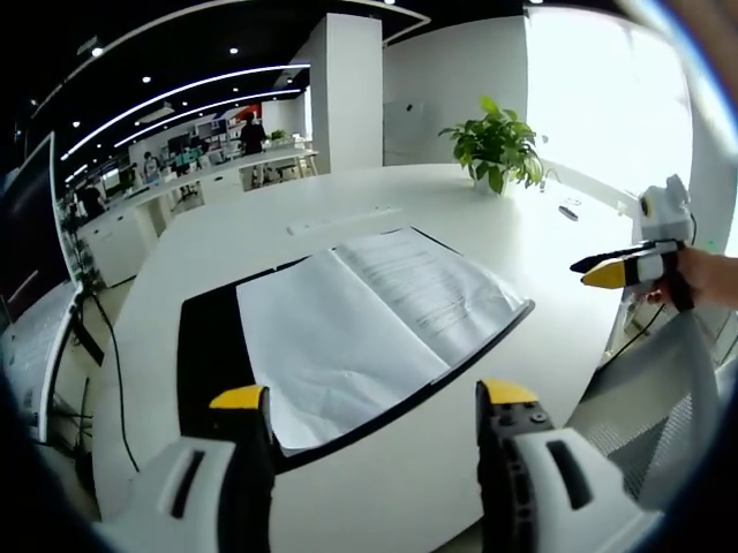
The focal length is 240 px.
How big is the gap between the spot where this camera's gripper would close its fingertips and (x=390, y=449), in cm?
11.1

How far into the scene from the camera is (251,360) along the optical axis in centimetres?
25.0

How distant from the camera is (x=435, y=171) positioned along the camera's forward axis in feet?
3.74

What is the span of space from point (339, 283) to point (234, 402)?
280mm

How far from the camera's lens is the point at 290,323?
300mm

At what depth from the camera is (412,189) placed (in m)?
0.81

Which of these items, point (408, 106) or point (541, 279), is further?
point (408, 106)

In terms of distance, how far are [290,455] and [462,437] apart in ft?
0.52

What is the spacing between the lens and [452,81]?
2.17 m

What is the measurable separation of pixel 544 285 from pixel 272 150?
436.7 centimetres

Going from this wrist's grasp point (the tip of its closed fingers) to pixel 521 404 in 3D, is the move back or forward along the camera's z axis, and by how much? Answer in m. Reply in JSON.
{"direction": "back", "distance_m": 0.041}

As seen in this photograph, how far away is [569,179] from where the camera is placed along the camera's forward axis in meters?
1.55

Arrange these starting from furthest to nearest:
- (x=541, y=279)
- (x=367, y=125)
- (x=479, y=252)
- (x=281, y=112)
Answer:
(x=281, y=112)
(x=367, y=125)
(x=479, y=252)
(x=541, y=279)

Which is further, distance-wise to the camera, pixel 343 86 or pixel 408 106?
pixel 408 106

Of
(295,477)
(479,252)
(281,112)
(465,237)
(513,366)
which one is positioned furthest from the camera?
(281,112)

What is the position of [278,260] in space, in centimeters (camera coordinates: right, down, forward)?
(-17.5, -2.9, 43.3)

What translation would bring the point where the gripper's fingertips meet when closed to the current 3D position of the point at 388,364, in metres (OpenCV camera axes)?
(0.013, 0.034, 0.127)

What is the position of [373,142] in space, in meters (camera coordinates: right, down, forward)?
(0.015, -1.723, 2.794)

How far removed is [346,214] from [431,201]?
0.28m

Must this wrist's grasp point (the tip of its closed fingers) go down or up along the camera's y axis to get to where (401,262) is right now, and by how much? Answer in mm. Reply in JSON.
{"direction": "up", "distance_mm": 82}

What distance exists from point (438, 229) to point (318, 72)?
116.81 inches

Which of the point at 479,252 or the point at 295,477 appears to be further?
the point at 479,252

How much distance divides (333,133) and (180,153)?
4126mm

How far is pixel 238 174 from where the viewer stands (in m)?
1.90

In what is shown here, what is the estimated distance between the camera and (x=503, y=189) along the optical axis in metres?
0.73

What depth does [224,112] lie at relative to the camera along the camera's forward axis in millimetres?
4453

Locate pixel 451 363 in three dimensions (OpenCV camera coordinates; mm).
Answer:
(84, 92, 236)
